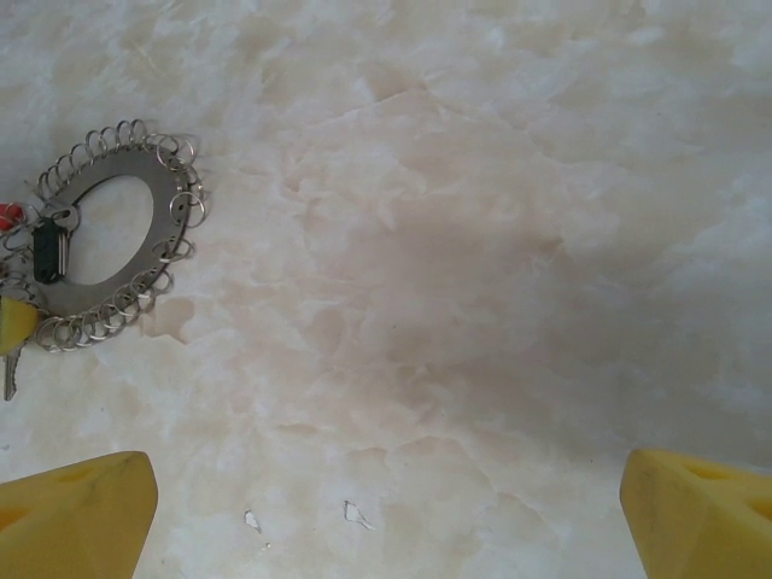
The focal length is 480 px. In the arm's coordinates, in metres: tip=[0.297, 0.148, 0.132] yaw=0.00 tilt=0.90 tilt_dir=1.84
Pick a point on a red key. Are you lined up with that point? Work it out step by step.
Red key: pixel (12, 214)
Going straight down, the gripper lands at: (479, 485)
Error right in the image ~ -0.338 m
Error up in the image ~ 0.195 m
Image right, in the arm's axes = (cos(yaw), sin(yaw)) = (cos(0.00), sin(0.00)) = (1.000, 0.000)
Image up, in the arm's axes = (-sin(yaw), cos(yaw)) = (0.000, 1.000)
Move = error right * image right + error up * image up = -0.338 * (1.000, 0.000) + 0.195 * (0.000, 1.000) = (-0.338, 0.195) m
New position = tip + move = (0.297, 0.148) + (-0.338, 0.195) = (-0.041, 0.343) m
Distance to move = sqrt((-0.338)**2 + 0.195**2) = 0.390 m
Lined up (within 0.02 m)? 0.390 >= 0.02, so no
